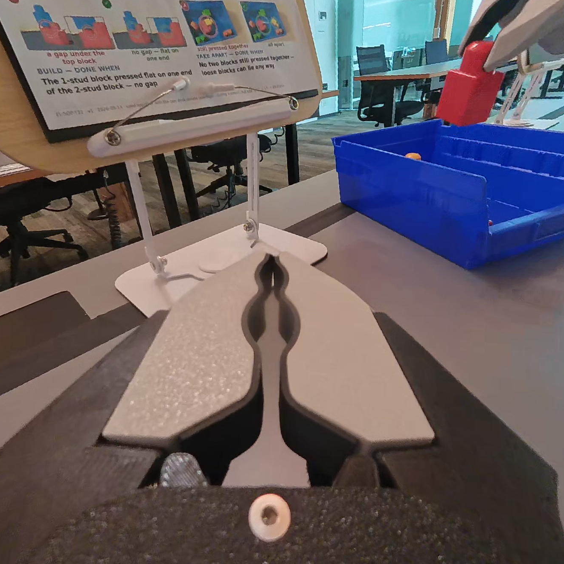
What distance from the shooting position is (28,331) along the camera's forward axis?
34.1 cm

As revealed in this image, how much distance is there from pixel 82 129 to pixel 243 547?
300 mm

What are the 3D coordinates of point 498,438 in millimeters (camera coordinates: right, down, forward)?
(40, 29, 65)

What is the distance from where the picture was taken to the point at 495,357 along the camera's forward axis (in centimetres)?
26.6

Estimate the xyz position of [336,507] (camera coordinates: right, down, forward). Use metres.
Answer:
(0.008, 0.033, 0.050)

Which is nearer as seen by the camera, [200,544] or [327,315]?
[200,544]

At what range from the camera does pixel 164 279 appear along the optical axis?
1.304ft

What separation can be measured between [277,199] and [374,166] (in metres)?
0.212

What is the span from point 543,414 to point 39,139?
0.392m

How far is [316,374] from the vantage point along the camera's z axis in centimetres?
7.6

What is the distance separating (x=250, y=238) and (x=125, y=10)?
0.867 ft

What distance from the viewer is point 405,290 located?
35.0cm

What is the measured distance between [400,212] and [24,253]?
231.5 centimetres

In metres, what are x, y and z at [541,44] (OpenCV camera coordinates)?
(0.200, -0.183, 0.267)

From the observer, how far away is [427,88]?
308.5 centimetres

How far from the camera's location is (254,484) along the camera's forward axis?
0.199 meters

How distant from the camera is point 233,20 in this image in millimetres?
330

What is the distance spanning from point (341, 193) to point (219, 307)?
50.0 centimetres

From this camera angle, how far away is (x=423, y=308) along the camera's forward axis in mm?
322
